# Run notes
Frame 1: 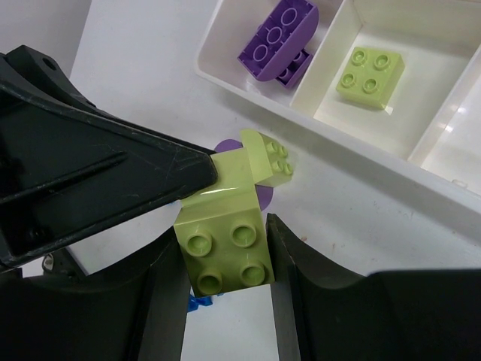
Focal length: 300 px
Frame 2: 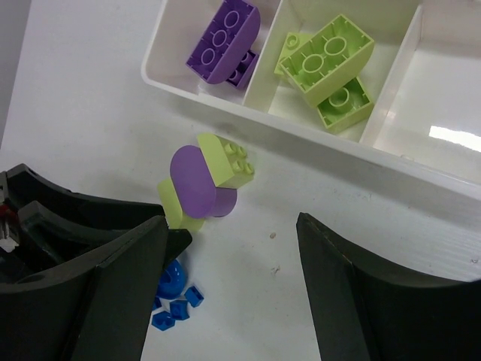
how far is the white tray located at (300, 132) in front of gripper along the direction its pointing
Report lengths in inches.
Approx. 1.8 inches.
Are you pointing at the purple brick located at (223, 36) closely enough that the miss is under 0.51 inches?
No.
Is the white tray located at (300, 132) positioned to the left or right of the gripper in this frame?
Right.
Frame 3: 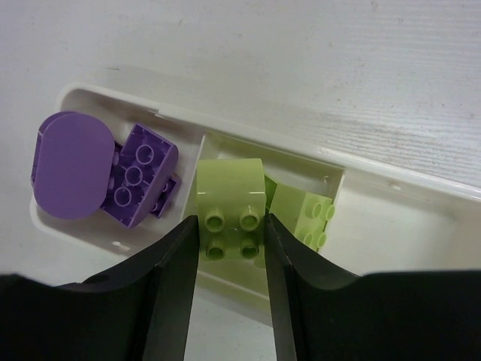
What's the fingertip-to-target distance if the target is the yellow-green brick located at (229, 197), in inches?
Approx. 0.7 inches.
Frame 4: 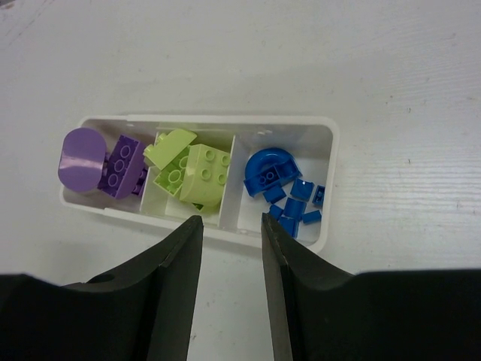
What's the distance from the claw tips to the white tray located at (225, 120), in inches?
Approx. 4.6 inches.
